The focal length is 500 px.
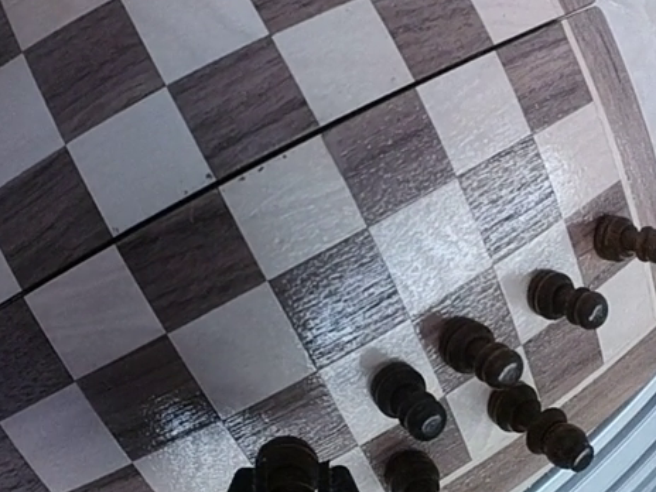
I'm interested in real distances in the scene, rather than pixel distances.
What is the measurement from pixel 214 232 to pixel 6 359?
71 millimetres

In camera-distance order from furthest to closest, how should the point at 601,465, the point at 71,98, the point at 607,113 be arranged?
the point at 601,465 → the point at 607,113 → the point at 71,98

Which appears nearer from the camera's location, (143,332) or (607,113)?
(143,332)

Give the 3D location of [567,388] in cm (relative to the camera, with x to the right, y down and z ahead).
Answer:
(8.7, 5.1, 16.1)

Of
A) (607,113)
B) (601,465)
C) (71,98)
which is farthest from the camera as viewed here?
(601,465)

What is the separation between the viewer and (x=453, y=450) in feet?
0.50

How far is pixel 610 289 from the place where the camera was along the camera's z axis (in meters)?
0.16

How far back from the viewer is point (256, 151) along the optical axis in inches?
5.00

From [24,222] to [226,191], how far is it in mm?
56

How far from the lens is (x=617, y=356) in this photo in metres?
0.17

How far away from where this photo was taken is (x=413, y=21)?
0.13 metres

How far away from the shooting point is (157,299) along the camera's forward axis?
0.13 metres

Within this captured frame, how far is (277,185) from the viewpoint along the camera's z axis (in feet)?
0.42

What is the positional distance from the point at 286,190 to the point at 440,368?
0.233ft

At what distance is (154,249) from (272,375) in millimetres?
47

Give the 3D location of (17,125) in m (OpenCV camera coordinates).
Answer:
(-0.082, -0.032, 0.112)

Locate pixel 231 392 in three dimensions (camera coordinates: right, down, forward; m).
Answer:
(-0.027, 0.041, 0.134)

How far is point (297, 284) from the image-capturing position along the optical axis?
13.4 cm

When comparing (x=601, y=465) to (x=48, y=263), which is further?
(x=601, y=465)

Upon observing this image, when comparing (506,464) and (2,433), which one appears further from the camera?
(506,464)

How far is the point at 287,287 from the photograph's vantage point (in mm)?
133

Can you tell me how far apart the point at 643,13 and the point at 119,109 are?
223 millimetres
